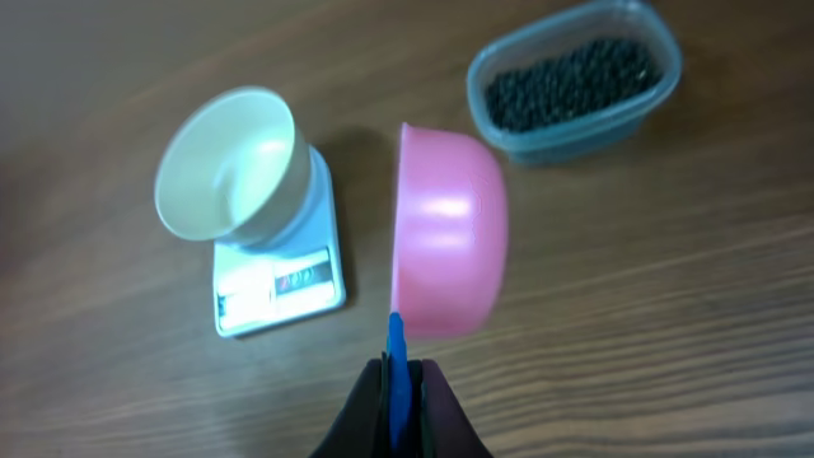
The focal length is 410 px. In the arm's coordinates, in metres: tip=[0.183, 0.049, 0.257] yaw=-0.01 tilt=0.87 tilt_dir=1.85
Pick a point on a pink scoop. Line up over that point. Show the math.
Pink scoop: at (436, 210)
Spot straight below the gripper: (514, 394)
Offset right in the picture ≈ 0.010 m (measured parallel to the ground, though from here the point appears left of the landing spot)
Offset up in the picture ≈ 0.042 m
Picture right, in the arm's axes = (cos(yaw), sin(yaw)) = (cos(-0.01), sin(-0.01)) = (1.000, -0.010)
Picture up, in the arm's axes = (-sin(yaw), cos(yaw)) = (0.010, 1.000)
Move = offset right * picture right + offset up * picture up = 0.010 * (1.000, -0.010) + 0.042 * (0.010, 1.000) = (0.010, 0.042) m
Target = tip + move = (0.183, 0.049) + (0.010, 0.042) = (0.193, 0.091) m
Length of the move = sqrt(0.010^2 + 0.042^2) = 0.043 m
Lined up before moving (within 0.02 m)? 0.043 >= 0.02, so no
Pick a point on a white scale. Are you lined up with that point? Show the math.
White scale: at (277, 284)
Spot straight below the gripper: (514, 394)
Offset right in the picture ≈ -0.227 m
Offset up in the picture ≈ 0.107 m
Picture right, in the arm's axes = (cos(yaw), sin(yaw)) = (cos(-0.01), sin(-0.01)) = (1.000, -0.010)
Picture up, in the arm's axes = (-sin(yaw), cos(yaw)) = (0.010, 1.000)
Move = offset right * picture right + offset up * picture up = -0.227 * (1.000, -0.010) + 0.107 * (0.010, 1.000) = (-0.226, 0.109) m
Target = tip + move = (0.183, 0.049) + (-0.226, 0.109) = (-0.043, 0.158) m
Length of the move = sqrt((-0.226)^2 + 0.109^2) = 0.251 m
Lined up (within 0.02 m)? 0.251 >= 0.02, so no
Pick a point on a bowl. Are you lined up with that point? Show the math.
Bowl: at (555, 144)
Spot straight below the gripper: (514, 394)
Offset right in the picture ≈ 0.056 m
Offset up in the picture ≈ 0.187 m
Picture right, in the arm's axes = (cos(yaw), sin(yaw)) = (cos(-0.01), sin(-0.01)) = (1.000, -0.010)
Picture up, in the arm's axes = (-sin(yaw), cos(yaw)) = (0.010, 1.000)
Move = offset right * picture right + offset up * picture up = 0.056 * (1.000, -0.010) + 0.187 * (0.010, 1.000) = (0.058, 0.186) m
Target = tip + move = (0.183, 0.049) + (0.058, 0.186) = (0.241, 0.235) m
Length of the move = sqrt(0.058^2 + 0.186^2) = 0.195 m
Lined up (within 0.02 m)? 0.195 >= 0.02, so no
